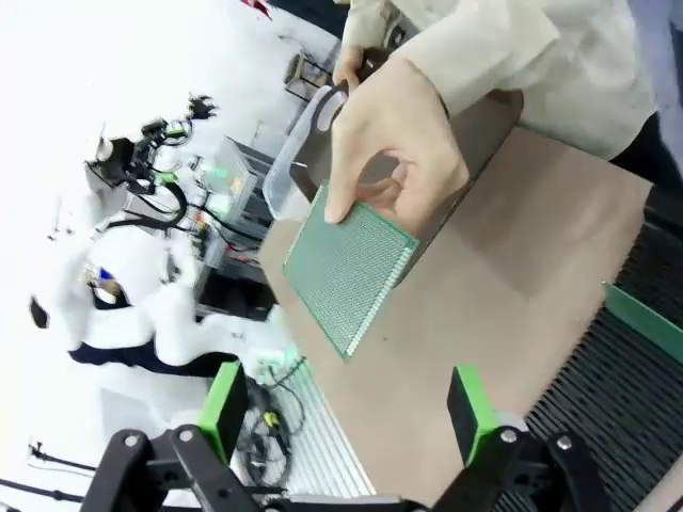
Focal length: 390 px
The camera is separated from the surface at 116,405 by 119.2 cm.
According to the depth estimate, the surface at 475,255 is 53.6 cm from the camera.
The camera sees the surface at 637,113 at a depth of 41.8 cm.
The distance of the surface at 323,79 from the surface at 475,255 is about 296.1 cm.
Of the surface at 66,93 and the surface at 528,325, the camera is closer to the surface at 528,325.
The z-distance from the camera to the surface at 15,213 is 232.4 cm.
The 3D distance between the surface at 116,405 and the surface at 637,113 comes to 167.9 cm.
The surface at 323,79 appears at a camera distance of 301.2 cm.
